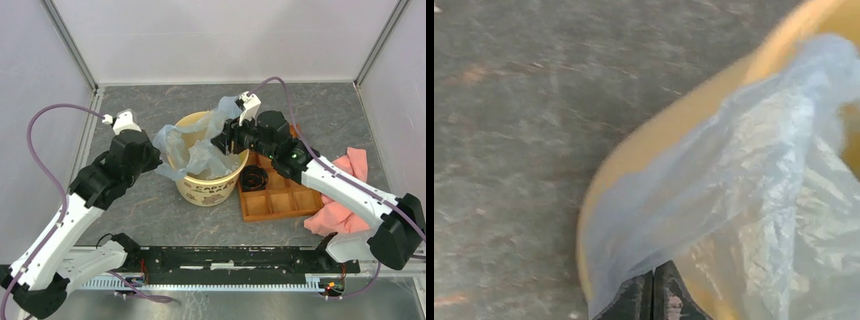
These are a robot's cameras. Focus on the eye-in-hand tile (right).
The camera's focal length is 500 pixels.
Operator: Estimate the distance between the camera and the spot at (486, 230). [millimeters]
Robot: 375
Operator: Compare the depth of the spot at (467, 116) and the spot at (748, 21). Which is farther?
Robot: spot at (748, 21)
Operator: Straight-line distance, the spot at (511, 171) to the spot at (486, 230) in millimeters?
Robot: 49
Operator: What depth would a depth sensor at the camera report for the spot at (446, 30) in millimeters?
Robot: 393
Operator: For this image, determine the depth of the spot at (511, 171). [millimeters]
Robot: 389
Operator: From this vantage point, how far off is the spot at (604, 97) in millimeters?
Robot: 423
Operator: How far is the spot at (513, 14) from me, looking through this camera in millimeters?
Robot: 412
Operator: Quick check: how far is the spot at (748, 21) from the spot at (604, 97) in millimeters?
Robot: 163
